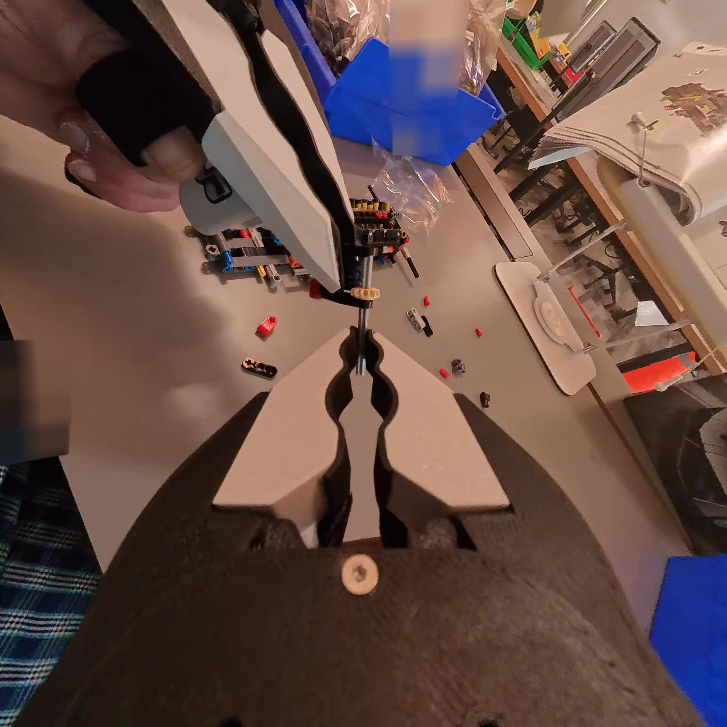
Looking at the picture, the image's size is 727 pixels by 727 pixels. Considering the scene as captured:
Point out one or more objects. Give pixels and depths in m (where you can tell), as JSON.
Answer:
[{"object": "clear plastic bag", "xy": [409, 184]}, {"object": "partly built model", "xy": [373, 228], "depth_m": 0.286}, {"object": "tan gear", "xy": [365, 293], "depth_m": 0.127}, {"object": "thin grey axle", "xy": [362, 346], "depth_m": 0.135}, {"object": "open instruction booklet", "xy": [649, 118], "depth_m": 0.356}, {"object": "black beam", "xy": [338, 297], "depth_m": 0.134}]

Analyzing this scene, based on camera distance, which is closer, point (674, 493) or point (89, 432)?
point (89, 432)

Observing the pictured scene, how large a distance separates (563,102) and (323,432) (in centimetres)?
179.7

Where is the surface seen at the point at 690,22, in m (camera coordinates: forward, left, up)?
(4.511, -4.835, 5.042)

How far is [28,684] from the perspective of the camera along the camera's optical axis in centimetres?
16.0

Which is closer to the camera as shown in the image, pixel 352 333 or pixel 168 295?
pixel 352 333

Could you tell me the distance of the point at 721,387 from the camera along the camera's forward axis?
44.7cm

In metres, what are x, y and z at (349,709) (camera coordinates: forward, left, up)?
(0.037, 0.002, -0.042)

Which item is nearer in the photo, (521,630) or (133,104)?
(521,630)

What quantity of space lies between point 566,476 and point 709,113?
1.405 feet

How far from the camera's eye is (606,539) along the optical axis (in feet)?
1.16

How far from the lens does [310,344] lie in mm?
240

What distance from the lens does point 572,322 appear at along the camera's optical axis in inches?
22.07

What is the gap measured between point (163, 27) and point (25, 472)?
218 millimetres

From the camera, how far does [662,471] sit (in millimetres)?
496

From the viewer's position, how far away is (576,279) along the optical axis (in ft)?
10.62

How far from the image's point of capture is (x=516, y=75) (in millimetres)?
1405

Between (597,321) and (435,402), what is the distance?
3817 mm
